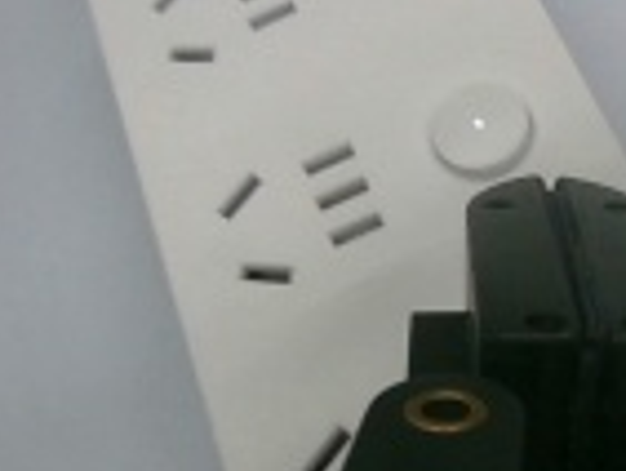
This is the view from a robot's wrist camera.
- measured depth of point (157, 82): 17.0 centimetres
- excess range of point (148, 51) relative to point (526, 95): 2.7 centimetres
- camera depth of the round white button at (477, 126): 14.5 centimetres
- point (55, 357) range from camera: 19.0 centimetres
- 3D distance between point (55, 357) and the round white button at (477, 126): 9.4 centimetres
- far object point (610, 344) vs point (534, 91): point (534, 91)
